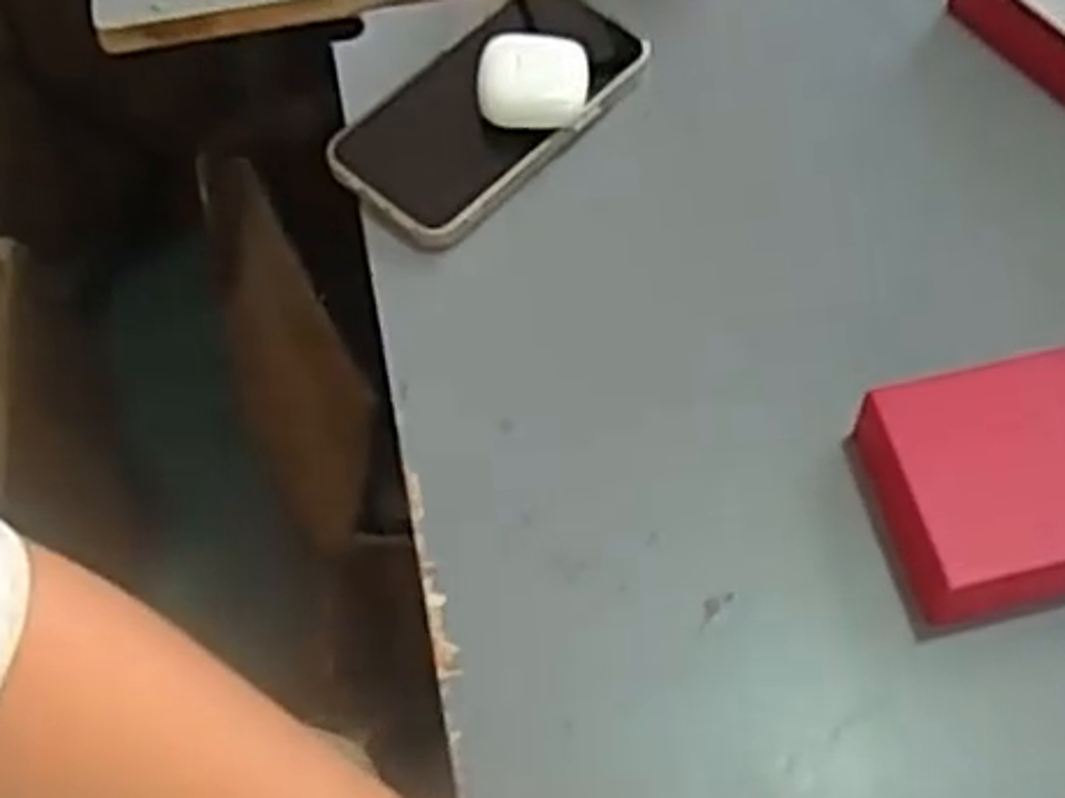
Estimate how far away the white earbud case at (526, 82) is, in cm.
60.2
